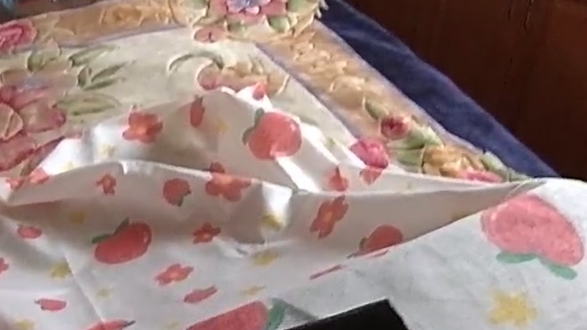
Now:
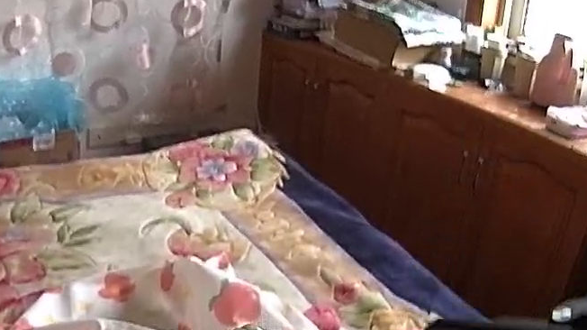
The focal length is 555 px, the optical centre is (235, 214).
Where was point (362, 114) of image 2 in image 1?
out of view
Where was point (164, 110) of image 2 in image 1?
out of view
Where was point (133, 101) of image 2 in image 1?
out of view
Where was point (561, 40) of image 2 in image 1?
out of view
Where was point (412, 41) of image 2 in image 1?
out of view
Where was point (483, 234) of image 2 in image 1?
[536, 76]
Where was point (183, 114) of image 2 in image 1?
out of view
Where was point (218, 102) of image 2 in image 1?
out of view
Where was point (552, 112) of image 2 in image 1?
out of view
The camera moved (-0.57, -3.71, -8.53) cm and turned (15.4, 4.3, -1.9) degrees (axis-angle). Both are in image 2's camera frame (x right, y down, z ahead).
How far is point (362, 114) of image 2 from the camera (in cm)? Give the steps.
In image 1: out of view, so can't triangulate
Depth by eye ≈ 183.9 cm
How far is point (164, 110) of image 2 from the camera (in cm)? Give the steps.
In image 1: out of view, so can't triangulate
Depth by eye ≈ 214.3 cm
